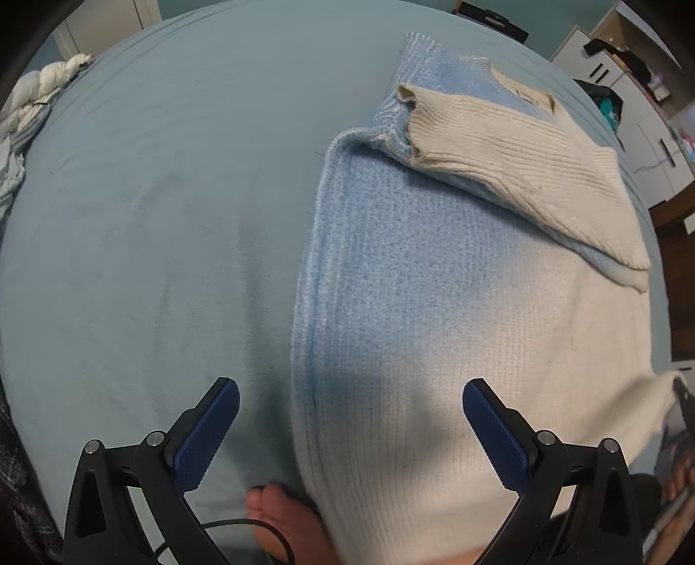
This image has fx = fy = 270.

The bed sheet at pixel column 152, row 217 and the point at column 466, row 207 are 29.9cm apart.
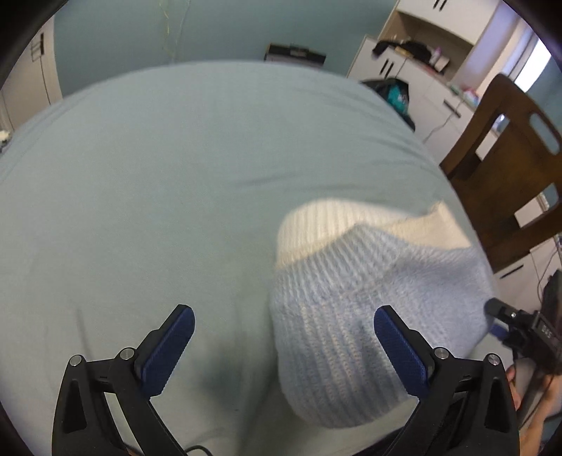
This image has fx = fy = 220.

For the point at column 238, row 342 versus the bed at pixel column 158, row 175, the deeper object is the bed at pixel column 158, row 175.
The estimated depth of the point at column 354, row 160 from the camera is 41.0cm.
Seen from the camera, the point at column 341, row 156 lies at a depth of 40.0cm.
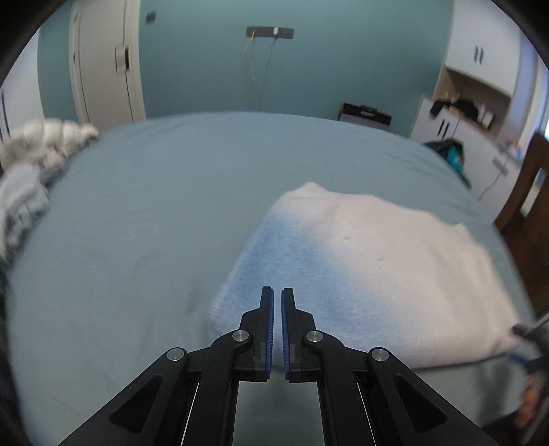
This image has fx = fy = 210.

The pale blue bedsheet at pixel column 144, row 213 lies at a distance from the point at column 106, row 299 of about 18.9cm.
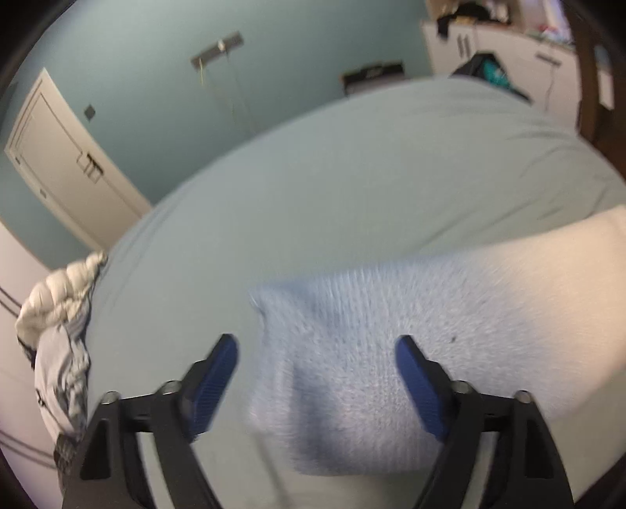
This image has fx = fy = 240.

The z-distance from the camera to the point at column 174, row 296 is 32.8cm.
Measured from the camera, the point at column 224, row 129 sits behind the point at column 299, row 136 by 79.1cm.
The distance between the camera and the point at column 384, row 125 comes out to 37.7cm.
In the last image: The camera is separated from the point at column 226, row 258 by 32.4cm.
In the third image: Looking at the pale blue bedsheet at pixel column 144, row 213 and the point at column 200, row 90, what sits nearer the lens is the pale blue bedsheet at pixel column 144, row 213.
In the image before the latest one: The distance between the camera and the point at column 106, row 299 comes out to 23.3cm.
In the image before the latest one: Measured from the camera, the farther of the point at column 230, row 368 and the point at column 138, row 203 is the point at column 138, row 203.
